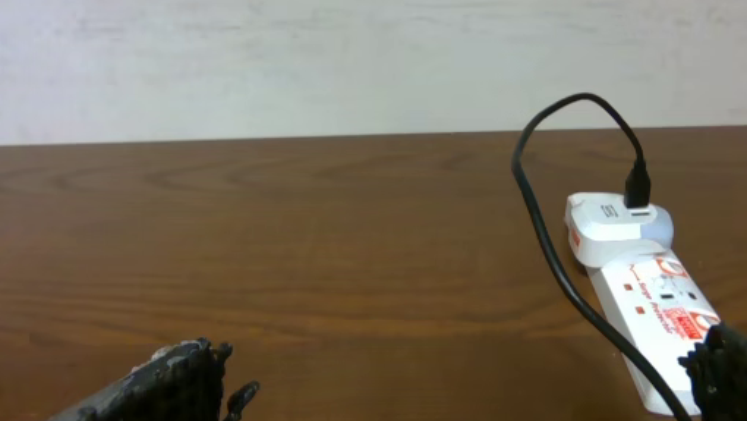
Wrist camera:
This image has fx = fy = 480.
Horizontally, the white adapter is offset from the gripper to the right.
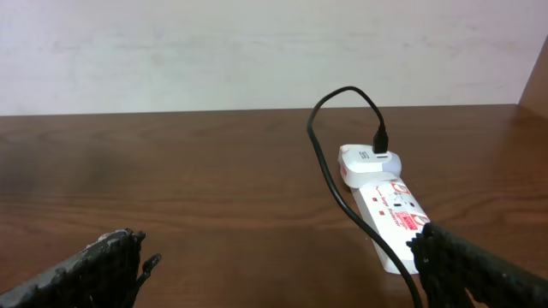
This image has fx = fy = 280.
Horizontally, the white adapter is offset from the gripper to the right.
